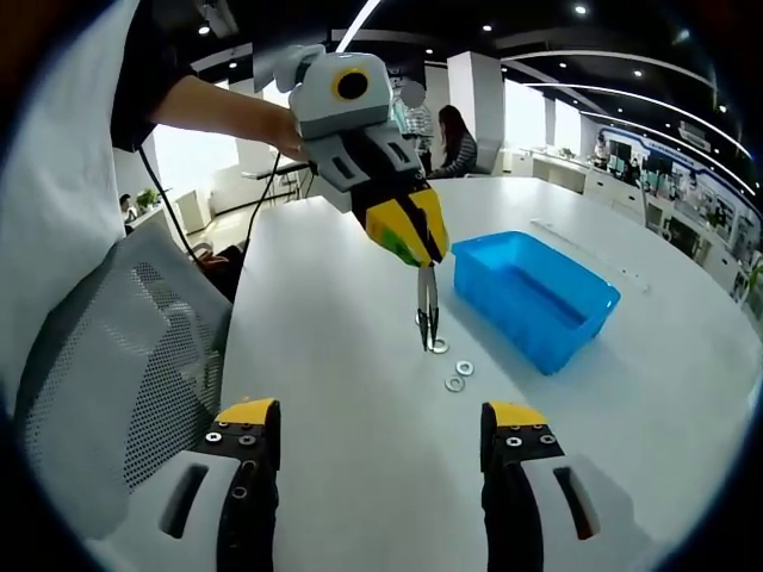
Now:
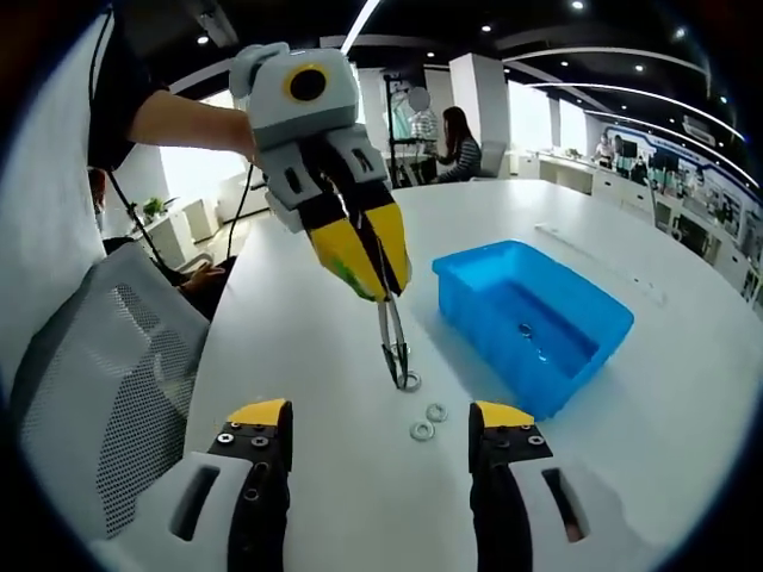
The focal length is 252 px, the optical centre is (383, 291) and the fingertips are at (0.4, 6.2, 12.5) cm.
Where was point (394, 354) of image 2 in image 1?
[428, 317]
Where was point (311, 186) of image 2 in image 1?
[359, 173]
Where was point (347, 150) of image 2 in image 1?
[384, 143]
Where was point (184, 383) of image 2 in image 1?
[209, 361]
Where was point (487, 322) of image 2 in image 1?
[496, 297]
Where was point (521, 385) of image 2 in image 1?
[529, 347]
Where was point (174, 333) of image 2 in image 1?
[194, 312]
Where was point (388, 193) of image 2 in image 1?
[424, 181]
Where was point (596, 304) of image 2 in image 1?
[588, 285]
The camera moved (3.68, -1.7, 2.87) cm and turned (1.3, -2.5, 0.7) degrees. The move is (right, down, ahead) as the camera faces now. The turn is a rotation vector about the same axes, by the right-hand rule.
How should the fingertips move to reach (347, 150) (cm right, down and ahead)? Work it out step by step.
Match in image 1: (384, 143)
Lens distortion: too large to triangulate
Depth by eye ≈ 14.7 cm
Right of the camera ≈ -2.3 cm
Down from the camera ≈ -9.3 cm
From the fingertips = (right, down, depth) - fingertips = (-2.3, -9.3, 14.7) - (0.4, 6.2, 12.5) = (-2.7, -15.5, 2.2) cm
Between the fingers? no
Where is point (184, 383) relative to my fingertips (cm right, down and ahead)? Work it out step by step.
Match in image 1: (209, 361)
Lens distortion: too large to triangulate
Depth by eye ≈ 19.6 cm
Right of the camera ≈ -21.5 cm
Down from the camera ≈ 10.0 cm
From the fingertips = (right, down, depth) - fingertips = (-21.5, 10.0, 19.6) - (0.4, 6.2, 12.5) = (-21.9, 3.8, 7.1) cm
Between the fingers? no
